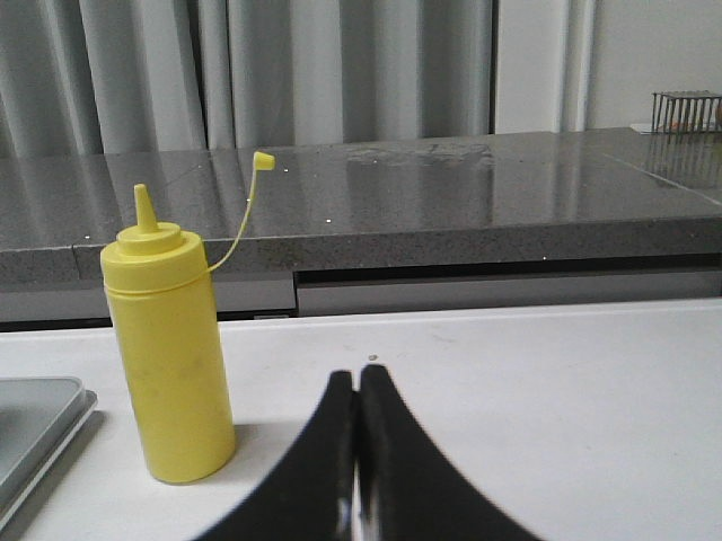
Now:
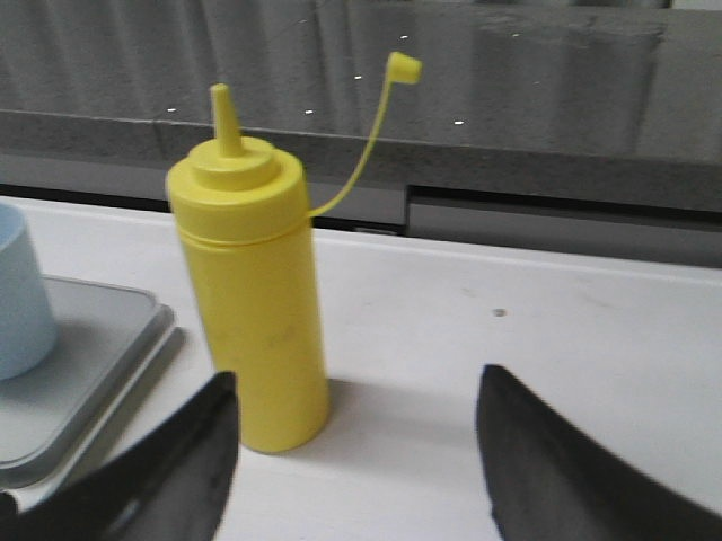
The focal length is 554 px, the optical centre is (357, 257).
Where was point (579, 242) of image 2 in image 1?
[434, 302]
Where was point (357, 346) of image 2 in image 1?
[260, 398]
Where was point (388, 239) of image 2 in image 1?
[282, 321]
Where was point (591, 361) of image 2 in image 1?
[445, 379]
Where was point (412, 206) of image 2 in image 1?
[299, 291]
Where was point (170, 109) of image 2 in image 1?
[86, 237]
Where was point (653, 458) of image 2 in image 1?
[490, 433]
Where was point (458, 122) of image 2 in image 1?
[328, 220]
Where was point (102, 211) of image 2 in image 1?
[21, 333]
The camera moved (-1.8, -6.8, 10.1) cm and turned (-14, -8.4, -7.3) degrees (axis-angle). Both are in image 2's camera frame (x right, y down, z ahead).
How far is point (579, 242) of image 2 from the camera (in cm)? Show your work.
In image 1: (434, 302)
Lens distortion: small
Corrected for the turn = (434, 302) rotated by (14, 8.4, 7.3) degrees = (522, 180)
Disparity in y = 180 - 242 = -62 px
Pixels from centre = 180 - 257 = -77 px
Depth = (focal length · move down - pixels from centre · move ahead) / disparity = (554 · (-6.8) - (-77) · 10.1) / (-62) = (-3767.2 - (-777.7)) / (-62) = -2989.5 / (-62) = 48.2 cm
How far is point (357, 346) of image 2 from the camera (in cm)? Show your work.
In image 1: (260, 398)
Lens distortion: small
Corrected for the turn = (260, 398) rotated by (14, 8.4, 7.3) degrees = (336, 251)
Disparity in y = 251 - 346 = -95 px
Pixels from centre = 251 - 257 = -6 px
Depth = (focal length · move down - pixels from centre · move ahead) / disparity = (554 · (-6.8) - (-6) · 10.1) / (-95) = (-3767.2 - (-60.6)) / (-95) = -3706.6 / (-95) = 39.0 cm
